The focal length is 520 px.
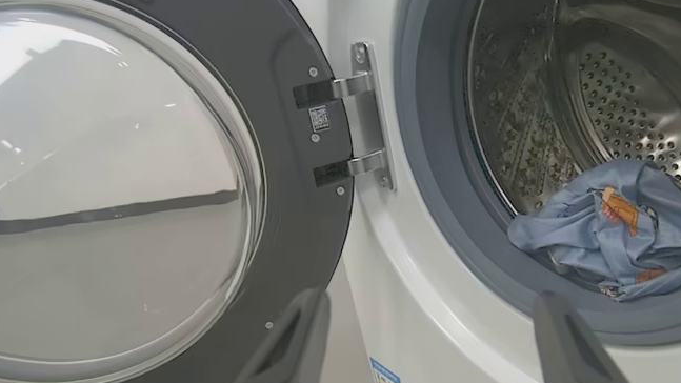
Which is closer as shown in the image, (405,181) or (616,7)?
(405,181)

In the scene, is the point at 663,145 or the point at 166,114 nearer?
the point at 166,114

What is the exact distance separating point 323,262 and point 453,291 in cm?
13.4

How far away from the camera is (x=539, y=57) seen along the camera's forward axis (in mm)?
698

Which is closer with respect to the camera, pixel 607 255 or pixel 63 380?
pixel 607 255

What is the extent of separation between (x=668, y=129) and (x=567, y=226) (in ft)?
1.065

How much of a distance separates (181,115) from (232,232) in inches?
4.18

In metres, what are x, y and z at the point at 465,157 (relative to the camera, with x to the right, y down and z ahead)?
(0.124, -0.034, 0.512)

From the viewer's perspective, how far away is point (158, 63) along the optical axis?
1.397 ft

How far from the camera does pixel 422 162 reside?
0.481m

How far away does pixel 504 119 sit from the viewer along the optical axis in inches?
26.79

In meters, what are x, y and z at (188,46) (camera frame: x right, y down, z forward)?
(-0.115, -0.109, 0.436)

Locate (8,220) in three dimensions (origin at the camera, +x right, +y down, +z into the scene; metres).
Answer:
(-0.245, 0.024, 0.417)

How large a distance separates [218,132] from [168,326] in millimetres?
181

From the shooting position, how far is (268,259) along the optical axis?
492 mm

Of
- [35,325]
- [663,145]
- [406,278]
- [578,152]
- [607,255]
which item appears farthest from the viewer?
[578,152]

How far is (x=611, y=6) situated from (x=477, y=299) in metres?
0.431

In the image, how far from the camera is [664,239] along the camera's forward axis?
14.34 inches

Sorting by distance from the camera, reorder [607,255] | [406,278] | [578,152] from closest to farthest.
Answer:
[607,255], [406,278], [578,152]

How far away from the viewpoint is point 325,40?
0.510 meters

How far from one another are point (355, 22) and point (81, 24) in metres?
0.217

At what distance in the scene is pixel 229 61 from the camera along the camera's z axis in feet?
1.474

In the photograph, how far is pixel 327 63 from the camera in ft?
1.602
